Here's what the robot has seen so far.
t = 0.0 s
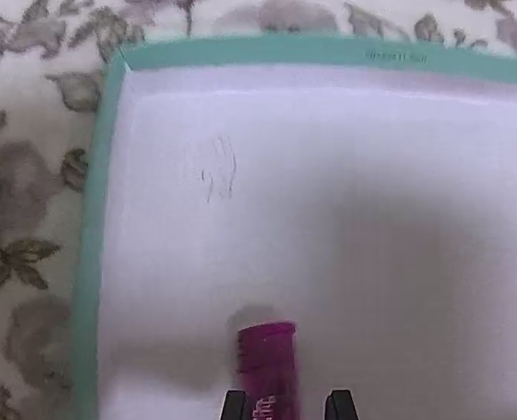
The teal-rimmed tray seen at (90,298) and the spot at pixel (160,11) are 157 mm apart.
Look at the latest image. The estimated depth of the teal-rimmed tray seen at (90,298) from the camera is 134 mm.
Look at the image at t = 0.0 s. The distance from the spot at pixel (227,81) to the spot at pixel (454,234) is 111 mm.
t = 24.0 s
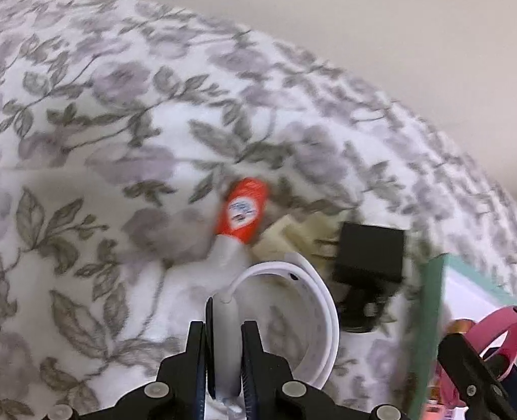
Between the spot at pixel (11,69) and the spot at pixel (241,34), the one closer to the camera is the spot at pixel (11,69).
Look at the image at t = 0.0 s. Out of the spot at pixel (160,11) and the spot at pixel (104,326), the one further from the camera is the spot at pixel (160,11).
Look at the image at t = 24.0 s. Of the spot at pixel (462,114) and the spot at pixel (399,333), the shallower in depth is the spot at pixel (399,333).
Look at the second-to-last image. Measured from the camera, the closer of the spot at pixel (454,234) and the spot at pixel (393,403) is the spot at pixel (393,403).
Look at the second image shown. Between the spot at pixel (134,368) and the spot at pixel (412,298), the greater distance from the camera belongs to the spot at pixel (412,298).
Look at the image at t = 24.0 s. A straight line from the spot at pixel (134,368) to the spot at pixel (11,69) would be 358 mm long.
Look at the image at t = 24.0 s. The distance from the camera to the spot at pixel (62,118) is 237 mm.
